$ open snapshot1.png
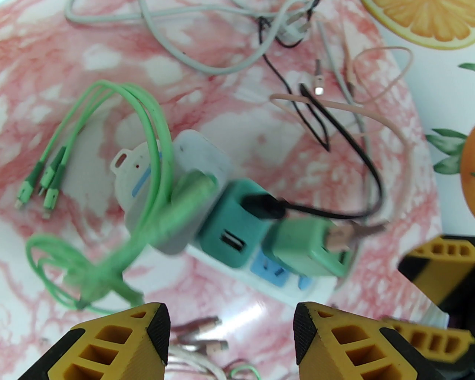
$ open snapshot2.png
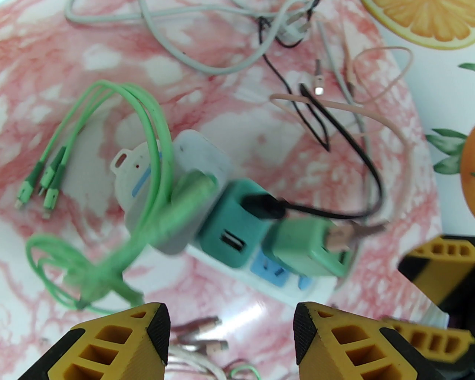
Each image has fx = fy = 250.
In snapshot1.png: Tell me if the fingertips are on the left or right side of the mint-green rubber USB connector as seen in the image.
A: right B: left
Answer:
A
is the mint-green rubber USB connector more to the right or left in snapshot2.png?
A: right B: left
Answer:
B
